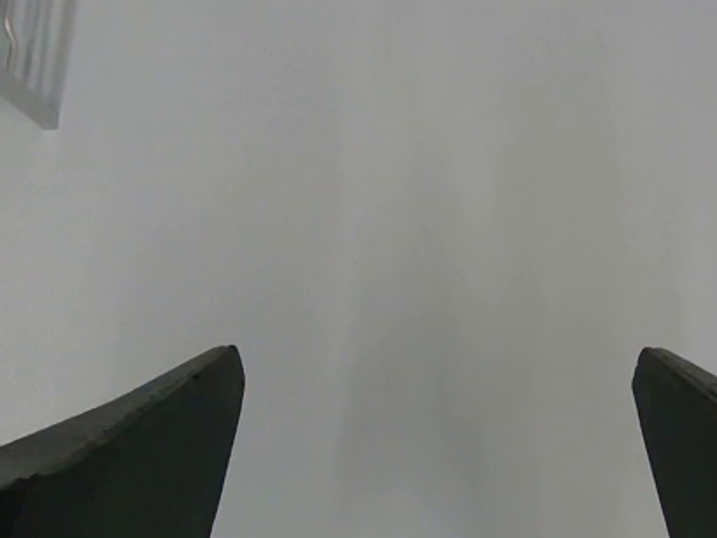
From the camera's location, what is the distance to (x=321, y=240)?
1.130 feet

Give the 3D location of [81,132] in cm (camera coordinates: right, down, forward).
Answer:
(-14.4, -7.1, 38.0)

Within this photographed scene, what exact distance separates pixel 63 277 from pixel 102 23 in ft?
0.472

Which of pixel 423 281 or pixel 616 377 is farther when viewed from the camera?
pixel 423 281

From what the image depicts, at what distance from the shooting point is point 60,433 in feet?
0.336

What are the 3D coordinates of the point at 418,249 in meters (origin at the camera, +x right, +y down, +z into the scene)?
(0.030, -0.009, 0.336)

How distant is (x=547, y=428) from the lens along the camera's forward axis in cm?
30.5

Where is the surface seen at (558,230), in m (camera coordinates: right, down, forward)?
(0.098, -0.019, 0.328)

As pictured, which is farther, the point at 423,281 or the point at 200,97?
the point at 200,97

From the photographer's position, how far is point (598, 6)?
1.171 feet

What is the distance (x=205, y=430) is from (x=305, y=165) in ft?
0.782

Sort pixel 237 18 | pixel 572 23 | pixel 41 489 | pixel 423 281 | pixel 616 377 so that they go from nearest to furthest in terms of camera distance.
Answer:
1. pixel 41 489
2. pixel 616 377
3. pixel 423 281
4. pixel 572 23
5. pixel 237 18

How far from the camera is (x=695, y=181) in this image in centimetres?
32.4

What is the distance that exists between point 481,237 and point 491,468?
110 mm

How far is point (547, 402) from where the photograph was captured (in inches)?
12.11

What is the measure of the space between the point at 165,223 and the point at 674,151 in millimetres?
259

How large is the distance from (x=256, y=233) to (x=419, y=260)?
0.271 ft

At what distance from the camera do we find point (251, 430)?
0.325 meters

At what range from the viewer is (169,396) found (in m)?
0.117

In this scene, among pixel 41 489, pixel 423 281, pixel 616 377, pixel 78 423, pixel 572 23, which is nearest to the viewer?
pixel 41 489

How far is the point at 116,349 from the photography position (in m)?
0.345

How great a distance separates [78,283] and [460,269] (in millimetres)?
189

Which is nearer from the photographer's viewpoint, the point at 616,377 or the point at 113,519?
the point at 113,519
